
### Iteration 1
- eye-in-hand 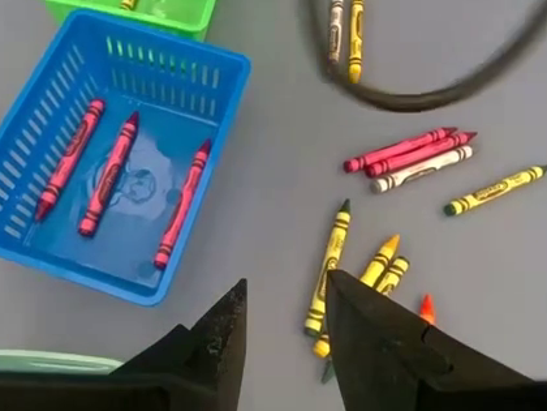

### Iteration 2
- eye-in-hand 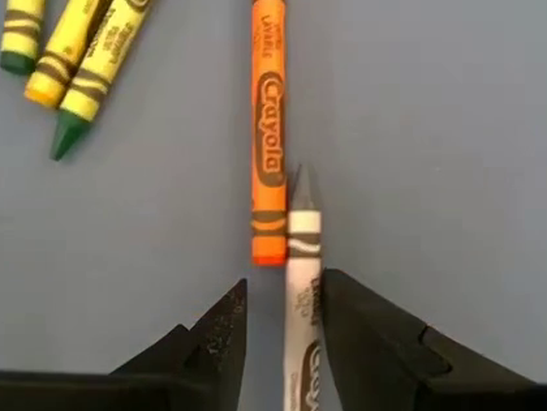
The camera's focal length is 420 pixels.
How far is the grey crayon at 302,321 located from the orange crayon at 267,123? around 4.8 centimetres
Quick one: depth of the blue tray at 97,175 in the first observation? around 26.1 centimetres
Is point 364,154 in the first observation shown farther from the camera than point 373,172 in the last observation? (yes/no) yes
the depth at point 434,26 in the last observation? around 11.8 centimetres
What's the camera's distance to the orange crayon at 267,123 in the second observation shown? around 10.4 centimetres
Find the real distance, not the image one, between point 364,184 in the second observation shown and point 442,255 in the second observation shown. around 2.7 centimetres
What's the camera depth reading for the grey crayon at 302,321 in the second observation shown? around 10.1 centimetres
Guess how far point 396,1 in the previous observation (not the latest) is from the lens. around 36.3 centimetres
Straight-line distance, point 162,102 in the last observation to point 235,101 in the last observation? around 2.0 centimetres
